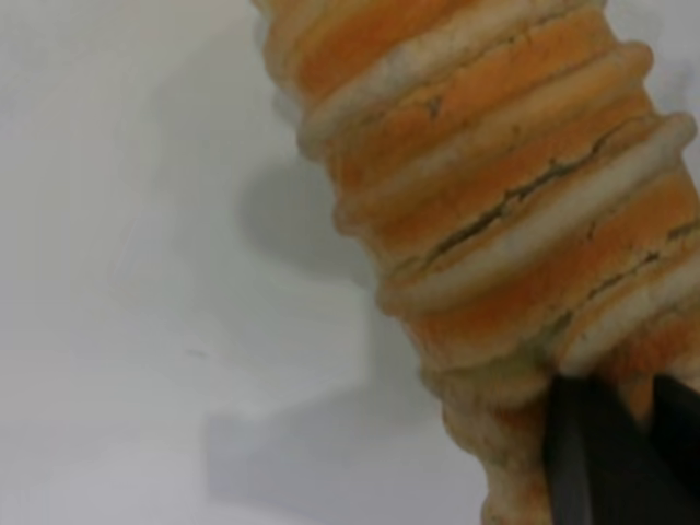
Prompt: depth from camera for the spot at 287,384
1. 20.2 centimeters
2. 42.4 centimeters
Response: 1

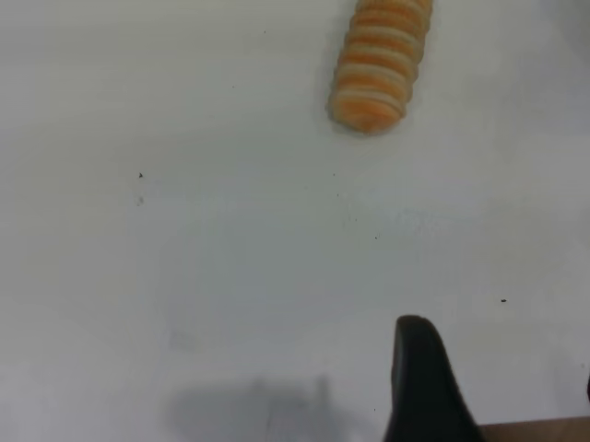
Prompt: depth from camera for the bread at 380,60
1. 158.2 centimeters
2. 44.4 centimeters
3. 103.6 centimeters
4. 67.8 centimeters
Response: 2

